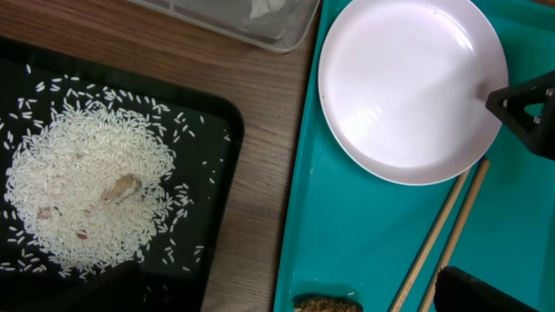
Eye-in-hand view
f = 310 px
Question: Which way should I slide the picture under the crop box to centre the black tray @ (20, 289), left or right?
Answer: Right

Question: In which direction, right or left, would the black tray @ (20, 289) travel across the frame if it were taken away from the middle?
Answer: Left

